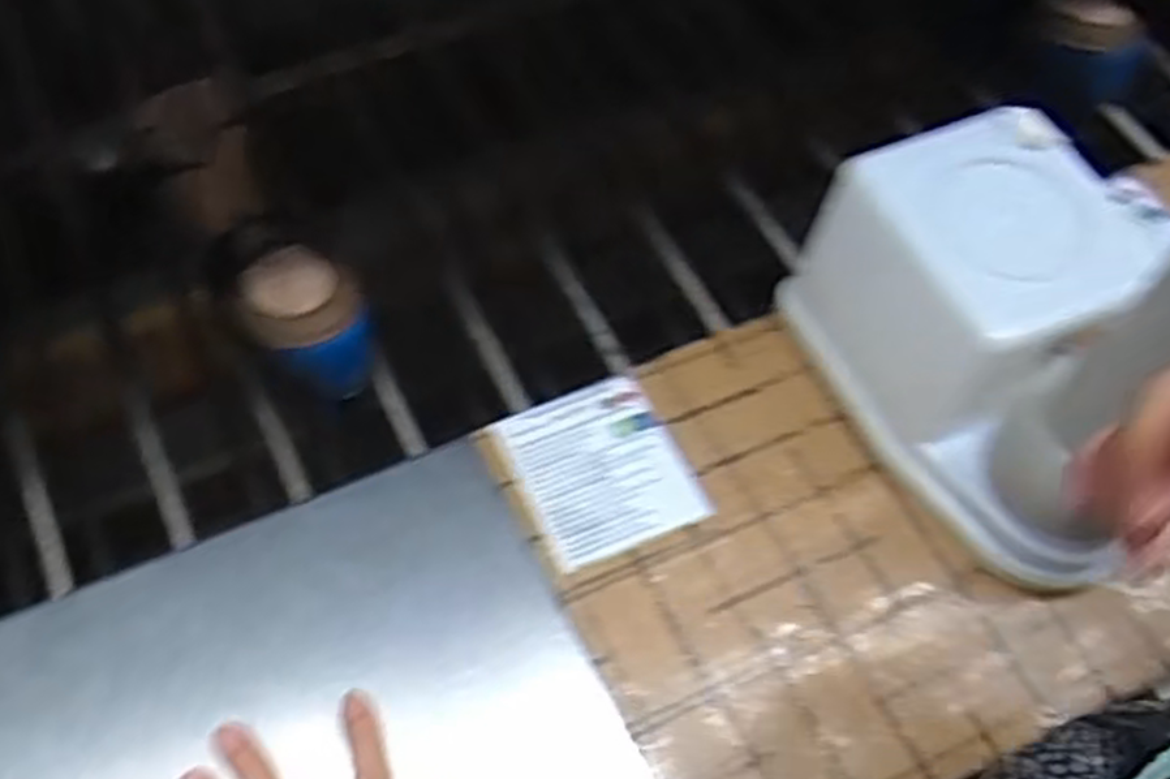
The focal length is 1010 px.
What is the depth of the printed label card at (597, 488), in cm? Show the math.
Endpoints: (556, 399), (639, 549)
Physical size ≈ 8.1 cm
Apparent size = √((639 − 556)² + (549 − 399)²) = 171 px
Depth = focal length × physical size ÷ apparent size = 1010 × 8.1 ÷ 171 = 47.8 cm
